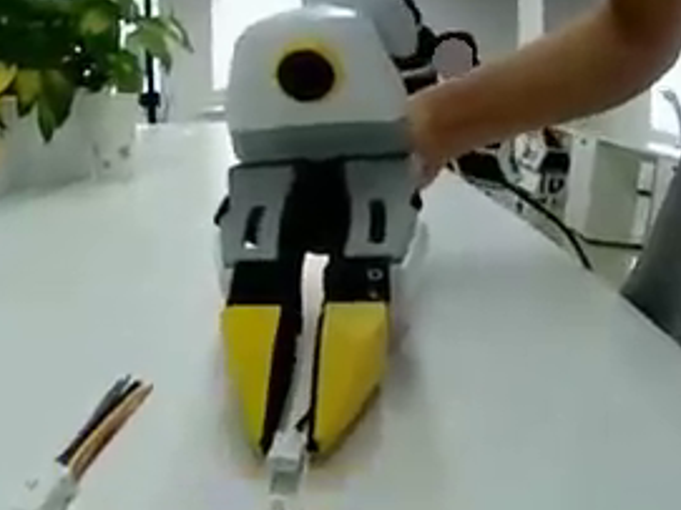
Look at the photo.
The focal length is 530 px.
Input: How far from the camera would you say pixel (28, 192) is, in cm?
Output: 59.6
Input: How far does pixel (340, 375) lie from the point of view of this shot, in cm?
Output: 15.6
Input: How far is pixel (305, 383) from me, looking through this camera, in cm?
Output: 20.2
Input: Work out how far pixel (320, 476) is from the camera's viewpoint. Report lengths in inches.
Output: 6.0
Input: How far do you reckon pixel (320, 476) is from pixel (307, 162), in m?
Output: 0.133
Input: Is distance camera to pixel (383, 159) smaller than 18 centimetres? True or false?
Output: false
